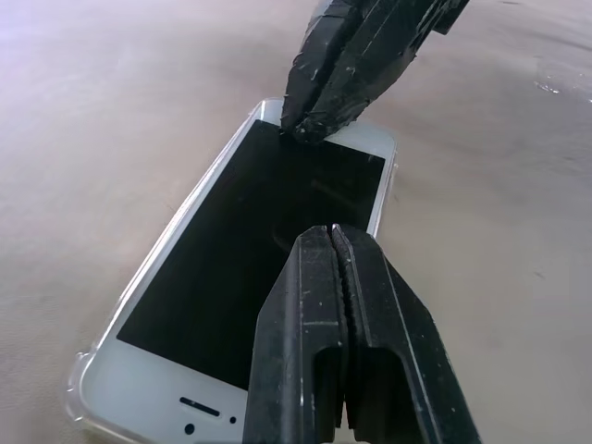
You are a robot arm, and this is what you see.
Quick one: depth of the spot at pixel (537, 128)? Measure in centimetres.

Approximately 17.8 cm.

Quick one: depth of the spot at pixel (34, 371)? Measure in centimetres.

Approximately 7.9 cm.

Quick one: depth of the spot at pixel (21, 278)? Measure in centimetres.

Approximately 9.1 cm.

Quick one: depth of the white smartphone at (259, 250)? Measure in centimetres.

Approximately 10.9 cm.

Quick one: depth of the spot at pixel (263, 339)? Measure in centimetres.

Approximately 6.1 cm.

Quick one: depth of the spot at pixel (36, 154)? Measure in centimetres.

Approximately 11.6 cm.

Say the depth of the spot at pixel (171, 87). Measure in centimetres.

Approximately 14.9 cm.

